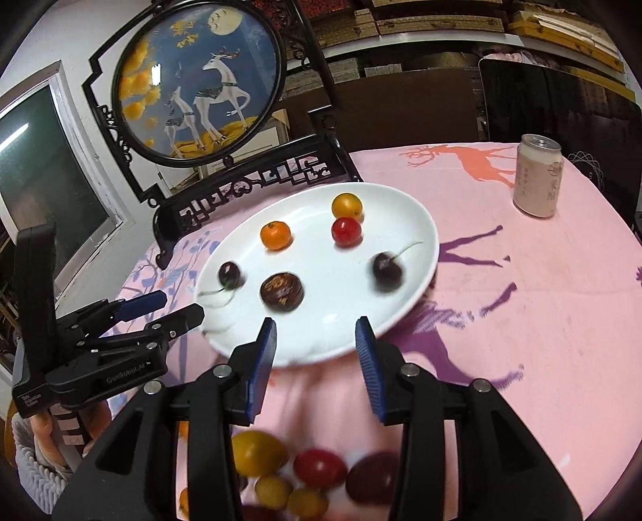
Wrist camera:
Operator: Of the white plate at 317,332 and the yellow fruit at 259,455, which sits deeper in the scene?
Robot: It would be the white plate.
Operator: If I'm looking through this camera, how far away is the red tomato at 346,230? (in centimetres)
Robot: Around 25 centimetres.
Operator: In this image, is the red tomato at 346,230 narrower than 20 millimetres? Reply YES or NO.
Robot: NO
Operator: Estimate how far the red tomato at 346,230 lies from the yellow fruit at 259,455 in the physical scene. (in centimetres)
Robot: Approximately 21 centimetres.
